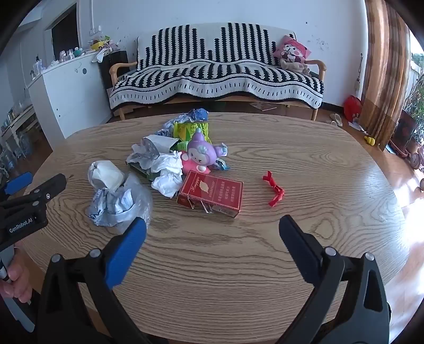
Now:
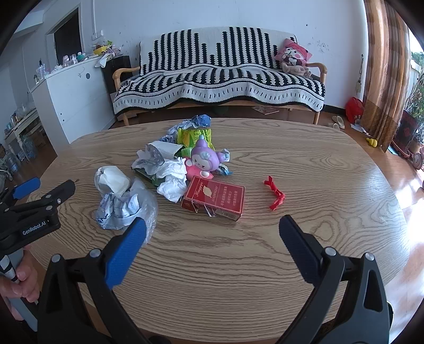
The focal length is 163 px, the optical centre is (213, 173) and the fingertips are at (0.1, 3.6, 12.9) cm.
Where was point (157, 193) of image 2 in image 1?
[152, 188]
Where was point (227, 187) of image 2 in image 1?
[225, 182]
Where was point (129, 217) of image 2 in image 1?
[122, 213]
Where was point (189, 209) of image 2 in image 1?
[185, 205]
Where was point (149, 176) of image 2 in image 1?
[144, 171]
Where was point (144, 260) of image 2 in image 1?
[139, 259]
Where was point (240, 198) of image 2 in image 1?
[238, 194]
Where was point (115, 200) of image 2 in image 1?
[108, 195]
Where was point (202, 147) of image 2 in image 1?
[198, 141]
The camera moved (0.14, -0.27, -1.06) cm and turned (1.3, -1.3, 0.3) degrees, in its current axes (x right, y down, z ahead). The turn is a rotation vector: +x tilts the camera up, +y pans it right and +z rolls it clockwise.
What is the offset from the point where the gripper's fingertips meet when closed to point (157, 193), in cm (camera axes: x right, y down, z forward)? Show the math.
Match in image 1: (152, 188)
Lens distortion: small
Corrected for the turn = (152, 188) rotated by (-1.3, 1.3, -0.3) degrees = (156, 192)
Parallax in x = 156 - 157 = -1 px, too small to triangulate
Depth: about 28.9 cm
Right of the camera: about -10.3 cm
Down from the camera: about 3.7 cm
From the fingertips = (right, down, depth) - fingertips = (-10.3, 3.7, 28.9) - (0.1, 3.6, 12.9) = (-10.4, 0.1, 16.0) cm
Between the fingers? no
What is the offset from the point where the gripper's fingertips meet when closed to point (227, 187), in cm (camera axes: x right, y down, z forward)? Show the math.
Match in image 1: (225, 182)
Lens distortion: small
Corrected for the turn = (225, 182) rotated by (-1.3, 1.3, -0.3) degrees = (229, 186)
Parallax in x = 229 - 227 = 2 px, too small to triangulate
Depth: about 25.9 cm
Right of the camera = (x - centre x) * depth / focal length = (227 - 213) * 25.9 / 163 = 2.2 cm
Down from the camera = (y - centre y) * depth / focal length = (187 - 173) * 25.9 / 163 = 2.2 cm
From the fingertips = (right, down, depth) - fingertips = (2.2, 2.2, 25.9) - (0.1, 3.6, 12.9) = (2.1, -1.4, 13.0) cm
Between the fingers? no
